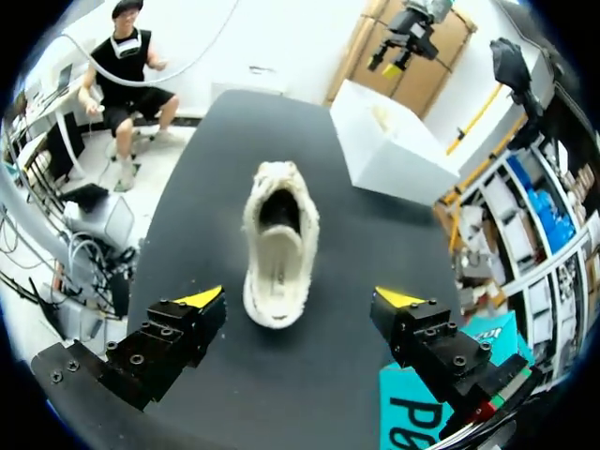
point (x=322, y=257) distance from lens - 32.3 cm
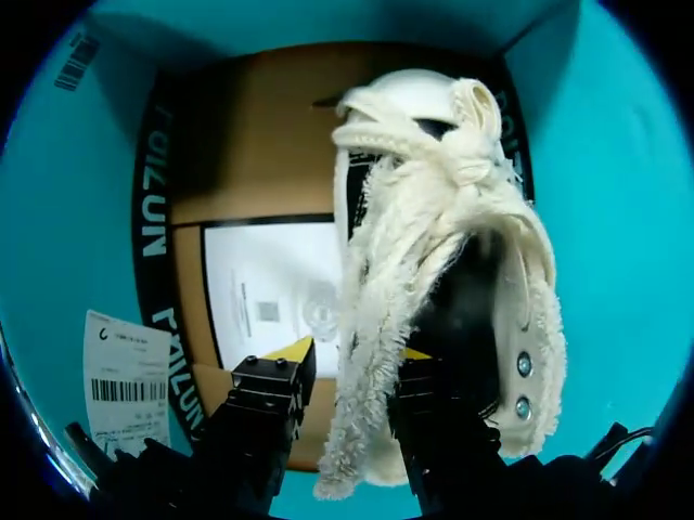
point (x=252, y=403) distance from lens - 6.6 cm
